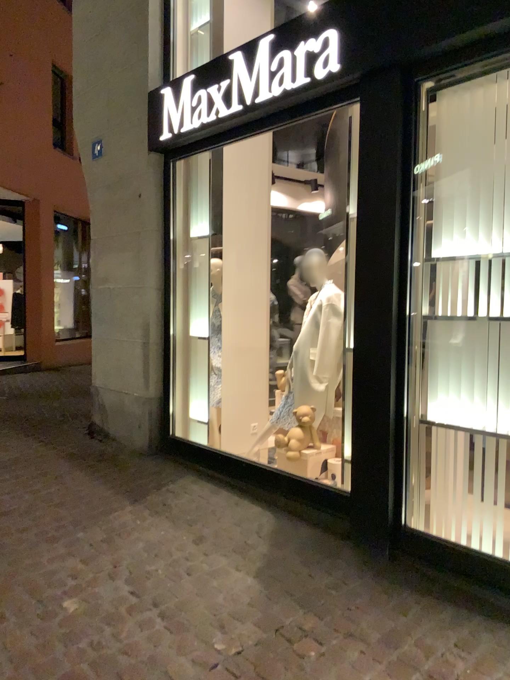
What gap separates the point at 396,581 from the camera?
8.85 ft

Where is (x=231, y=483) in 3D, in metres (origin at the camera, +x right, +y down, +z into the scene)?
(-0.16, 1.04, 3.89)

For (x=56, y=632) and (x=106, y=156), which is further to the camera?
(x=106, y=156)

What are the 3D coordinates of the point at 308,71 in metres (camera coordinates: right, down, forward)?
(0.30, -1.45, 3.13)

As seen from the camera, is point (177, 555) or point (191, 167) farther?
point (191, 167)

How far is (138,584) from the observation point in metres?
2.58

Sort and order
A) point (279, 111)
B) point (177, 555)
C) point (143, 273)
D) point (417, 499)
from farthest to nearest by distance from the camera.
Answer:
point (143, 273), point (279, 111), point (417, 499), point (177, 555)

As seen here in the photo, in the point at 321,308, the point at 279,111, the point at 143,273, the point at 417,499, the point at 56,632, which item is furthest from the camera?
the point at 143,273

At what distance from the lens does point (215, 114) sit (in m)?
3.71

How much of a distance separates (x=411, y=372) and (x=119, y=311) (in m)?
2.39

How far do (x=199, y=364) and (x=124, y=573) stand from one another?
233 cm

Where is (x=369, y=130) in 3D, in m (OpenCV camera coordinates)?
(0.58, -1.02, 2.86)

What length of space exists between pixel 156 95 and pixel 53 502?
2985 millimetres

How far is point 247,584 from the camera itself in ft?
8.59

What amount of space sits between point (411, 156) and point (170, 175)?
2272 millimetres

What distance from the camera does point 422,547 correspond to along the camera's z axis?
2.80m

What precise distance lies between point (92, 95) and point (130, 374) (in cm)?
224

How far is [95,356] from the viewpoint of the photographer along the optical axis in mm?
4496

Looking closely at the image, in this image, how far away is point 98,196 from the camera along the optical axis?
14.6 ft

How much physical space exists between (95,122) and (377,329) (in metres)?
2.97

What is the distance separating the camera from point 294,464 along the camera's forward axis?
13.0 ft

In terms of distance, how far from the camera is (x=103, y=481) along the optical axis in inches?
152

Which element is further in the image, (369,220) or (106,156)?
(106,156)
